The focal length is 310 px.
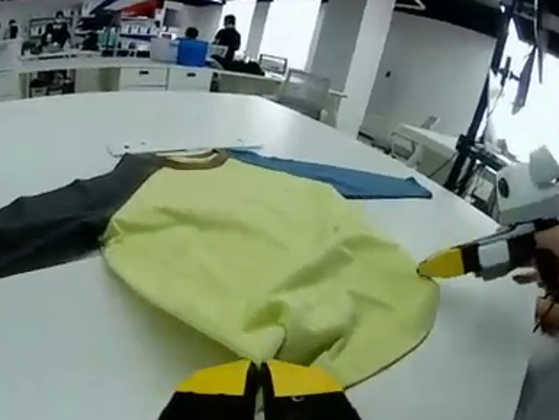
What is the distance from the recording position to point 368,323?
23.4cm

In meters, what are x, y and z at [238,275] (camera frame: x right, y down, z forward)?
(-0.032, 0.051, 0.235)

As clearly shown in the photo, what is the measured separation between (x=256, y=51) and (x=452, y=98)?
153.13 inches

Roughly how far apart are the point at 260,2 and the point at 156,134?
21.523ft

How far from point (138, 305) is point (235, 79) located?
2831 mm

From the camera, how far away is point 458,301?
0.993 feet

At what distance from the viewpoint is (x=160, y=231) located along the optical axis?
10.53 inches

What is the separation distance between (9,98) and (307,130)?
1.958m

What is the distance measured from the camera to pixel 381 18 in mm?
3683

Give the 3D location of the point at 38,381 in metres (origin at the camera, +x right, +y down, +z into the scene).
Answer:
(-0.140, 0.099, 0.116)

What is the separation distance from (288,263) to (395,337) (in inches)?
4.49

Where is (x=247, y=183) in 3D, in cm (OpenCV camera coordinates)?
(-4.2, -3.5, 40.5)

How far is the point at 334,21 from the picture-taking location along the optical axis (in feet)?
12.455

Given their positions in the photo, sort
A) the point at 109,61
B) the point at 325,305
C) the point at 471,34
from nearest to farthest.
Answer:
the point at 325,305 < the point at 109,61 < the point at 471,34

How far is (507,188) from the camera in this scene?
0.256 metres

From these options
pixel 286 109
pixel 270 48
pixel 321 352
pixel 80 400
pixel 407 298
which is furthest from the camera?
pixel 270 48

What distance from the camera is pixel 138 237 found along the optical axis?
0.253 m

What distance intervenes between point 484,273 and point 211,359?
0.248 m

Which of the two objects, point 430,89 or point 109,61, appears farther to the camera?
point 430,89

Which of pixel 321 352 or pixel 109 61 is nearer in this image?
pixel 321 352

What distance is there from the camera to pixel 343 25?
3719 millimetres

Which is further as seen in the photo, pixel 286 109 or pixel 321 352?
pixel 286 109

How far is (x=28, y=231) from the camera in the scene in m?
0.209
